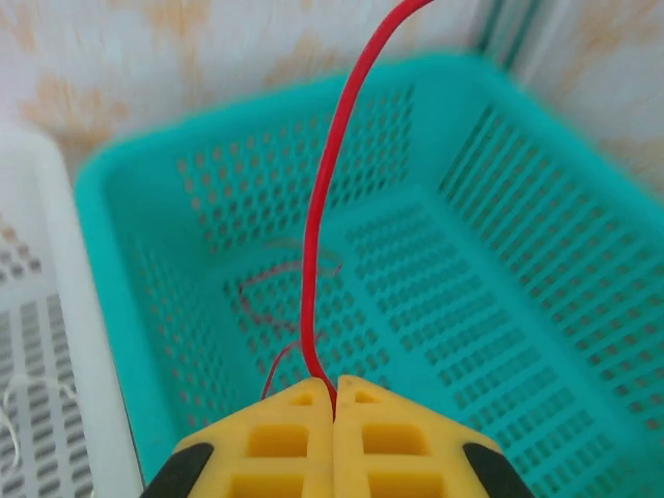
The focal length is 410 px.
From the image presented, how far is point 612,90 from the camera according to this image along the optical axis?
233 mm

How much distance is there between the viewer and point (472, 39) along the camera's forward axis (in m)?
0.28

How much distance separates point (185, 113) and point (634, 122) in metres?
0.27

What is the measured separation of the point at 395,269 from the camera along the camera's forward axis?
0.30 metres

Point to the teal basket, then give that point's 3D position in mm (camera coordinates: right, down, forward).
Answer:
[538,311], at (138, 45, 275)

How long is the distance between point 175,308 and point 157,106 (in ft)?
0.41

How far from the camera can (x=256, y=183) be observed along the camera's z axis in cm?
26.4

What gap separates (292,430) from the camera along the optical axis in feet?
0.23

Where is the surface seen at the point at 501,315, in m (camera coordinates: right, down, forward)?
(0.116, 0.049, 0.283)

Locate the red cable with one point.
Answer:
[320, 208]

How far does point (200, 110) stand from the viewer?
0.849ft

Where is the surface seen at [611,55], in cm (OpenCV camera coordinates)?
(15.6, -10.8, 22.8)

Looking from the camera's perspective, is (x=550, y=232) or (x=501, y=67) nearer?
(x=550, y=232)

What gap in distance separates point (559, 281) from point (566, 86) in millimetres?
126

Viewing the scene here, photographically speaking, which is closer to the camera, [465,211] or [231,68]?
[231,68]

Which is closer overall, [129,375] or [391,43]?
[129,375]

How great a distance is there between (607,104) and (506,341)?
0.523 feet

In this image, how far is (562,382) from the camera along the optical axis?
25.8cm

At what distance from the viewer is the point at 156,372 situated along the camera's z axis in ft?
0.49
